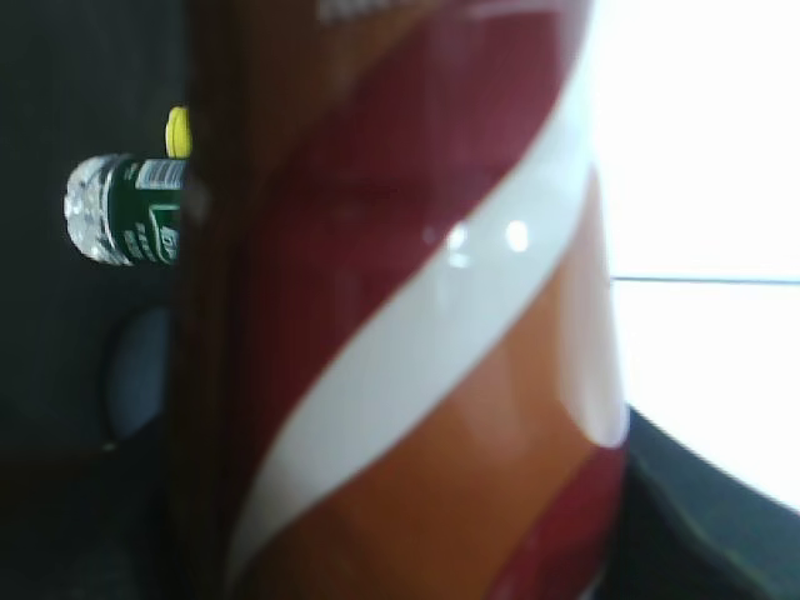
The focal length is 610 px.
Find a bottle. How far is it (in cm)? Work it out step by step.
Location: (123, 199)
Opposite edges: (117, 263), (127, 155)
Apparent size = sqrt((127 - 117)^2 + (263 - 155)^2) = 108 px
Actual size: about 4.5 cm
Depth = focal length * actual size / apparent size = 610 * 4.5 / 108 = 25.4 cm
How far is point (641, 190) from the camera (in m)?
0.489
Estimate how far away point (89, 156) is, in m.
0.252
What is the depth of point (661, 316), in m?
0.498
